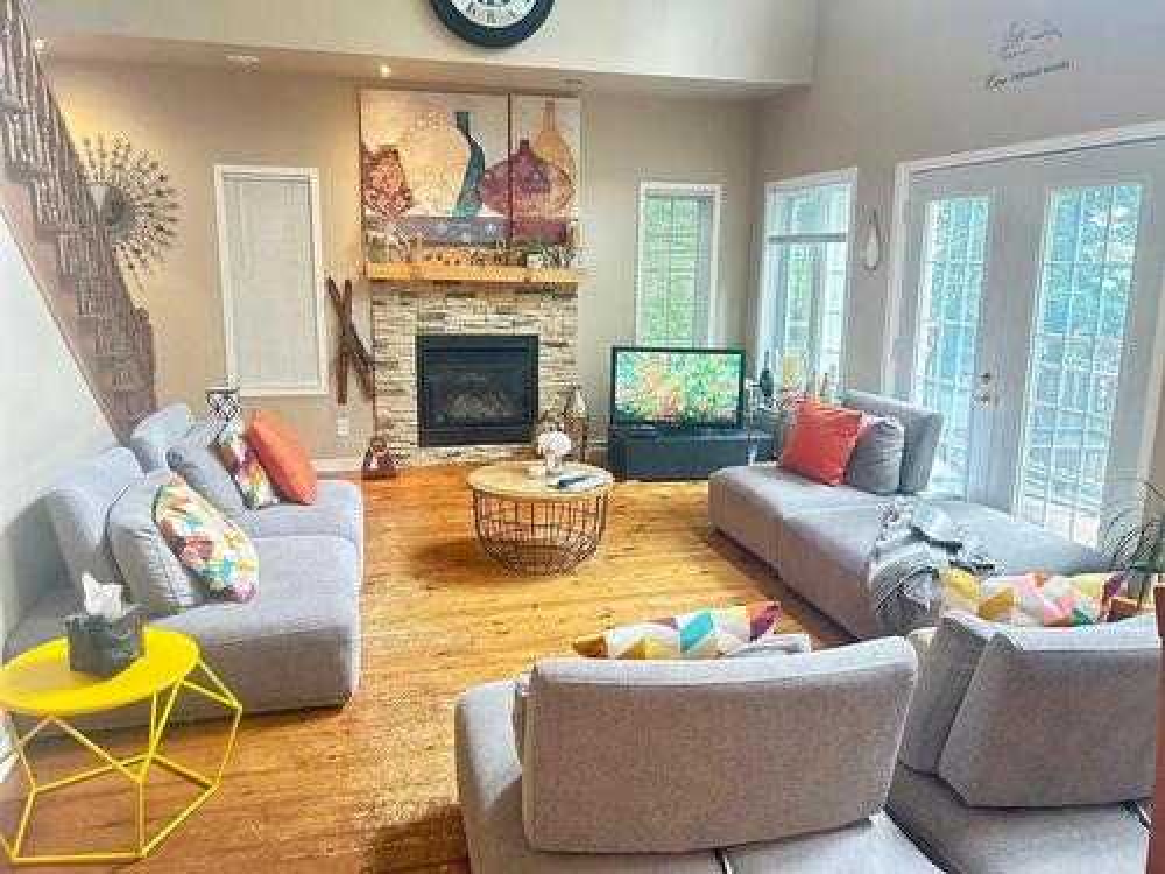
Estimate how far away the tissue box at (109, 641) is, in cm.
233.4
